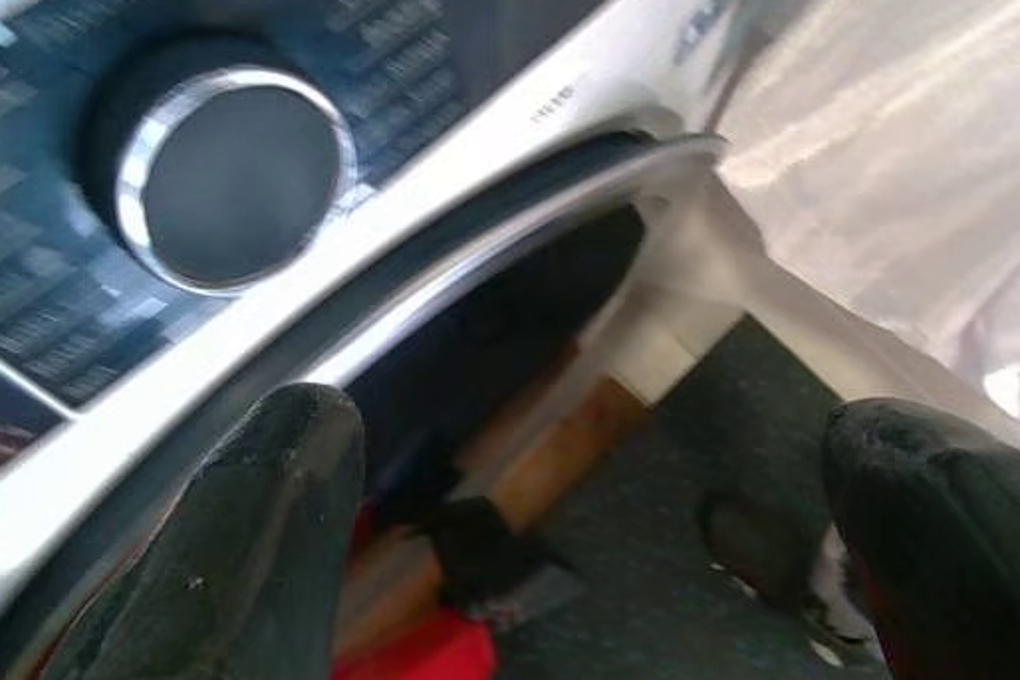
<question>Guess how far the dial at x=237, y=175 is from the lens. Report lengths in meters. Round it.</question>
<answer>0.16</answer>
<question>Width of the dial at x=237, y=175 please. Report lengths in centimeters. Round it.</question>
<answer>5</answer>
